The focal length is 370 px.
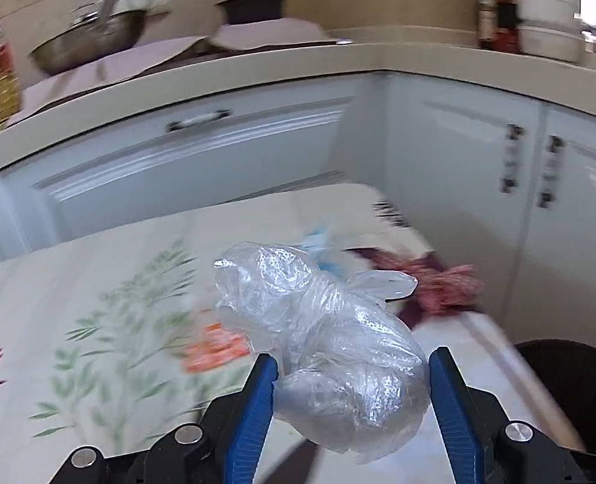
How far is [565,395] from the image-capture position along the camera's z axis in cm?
40.6

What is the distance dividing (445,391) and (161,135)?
65.5cm

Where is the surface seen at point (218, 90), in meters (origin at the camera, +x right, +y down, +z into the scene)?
(-0.150, -0.272, 0.626)

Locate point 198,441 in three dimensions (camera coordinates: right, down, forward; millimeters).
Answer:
(-23, 43, 72)

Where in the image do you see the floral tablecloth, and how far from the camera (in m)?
[44,346], 0.277 m

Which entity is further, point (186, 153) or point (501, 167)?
point (186, 153)

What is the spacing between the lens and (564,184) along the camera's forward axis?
456 mm

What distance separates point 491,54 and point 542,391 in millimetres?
509

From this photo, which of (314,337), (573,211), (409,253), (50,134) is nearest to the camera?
(314,337)

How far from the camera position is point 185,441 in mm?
72

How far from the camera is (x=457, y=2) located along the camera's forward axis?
31.63 inches

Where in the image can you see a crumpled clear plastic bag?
(328, 340)

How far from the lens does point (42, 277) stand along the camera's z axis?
0.387 meters

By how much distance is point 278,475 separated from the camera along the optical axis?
0.170 metres

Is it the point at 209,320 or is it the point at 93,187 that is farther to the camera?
the point at 93,187

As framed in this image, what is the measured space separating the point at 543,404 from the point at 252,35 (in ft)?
2.742

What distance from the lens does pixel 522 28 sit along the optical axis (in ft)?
2.429

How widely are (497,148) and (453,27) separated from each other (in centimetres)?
52.0

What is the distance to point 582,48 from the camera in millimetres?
684
